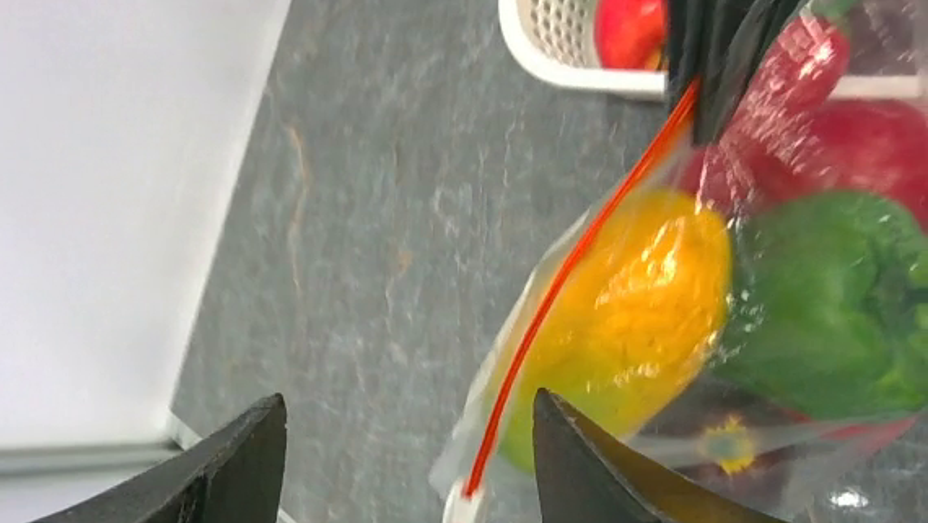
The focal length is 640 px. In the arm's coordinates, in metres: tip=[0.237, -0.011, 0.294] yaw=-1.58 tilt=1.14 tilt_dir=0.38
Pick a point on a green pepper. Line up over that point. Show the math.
Green pepper: at (824, 336)
Going straight down, the gripper lands at: (733, 407)
Error right in the picture: about 0.069 m
Error up in the picture: about 0.023 m
Picture right, in the arm's axes = (cos(yaw), sin(yaw)) = (cos(-1.58), sin(-1.58)) = (-0.009, -1.000)
Picture up, in the arm's axes = (-sin(yaw), cos(yaw)) = (1.000, -0.009)
Move = error right * picture right + error up * picture up = 0.069 * (-0.009, -1.000) + 0.023 * (1.000, -0.009) = (0.022, -0.069) m
Goal = tip + move = (0.237, -0.011) + (0.022, -0.069) = (0.259, -0.080) m
Length of the move = sqrt(0.022^2 + (-0.069)^2) = 0.072 m
Lined up to begin with (within 0.02 m)? 0.072 >= 0.02, so no
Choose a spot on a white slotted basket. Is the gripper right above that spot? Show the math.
White slotted basket: at (546, 10)
Going straight down, the gripper lands at: (733, 407)
Error right in the picture: about -0.080 m
Error up in the picture: about 0.251 m
Picture right, in the arm's axes = (cos(yaw), sin(yaw)) = (cos(-1.58), sin(-1.58)) = (-0.009, -1.000)
Picture up, in the arm's axes = (-sin(yaw), cos(yaw)) = (1.000, -0.009)
Move = error right * picture right + error up * picture up = -0.080 * (-0.009, -1.000) + 0.251 * (1.000, -0.009) = (0.252, 0.078) m
Goal = tip + move = (0.237, -0.011) + (0.252, 0.078) = (0.489, 0.067) m
Length of the move = sqrt(0.252^2 + 0.078^2) = 0.264 m
Lined up (within 0.02 m)? 0.264 >= 0.02, so no
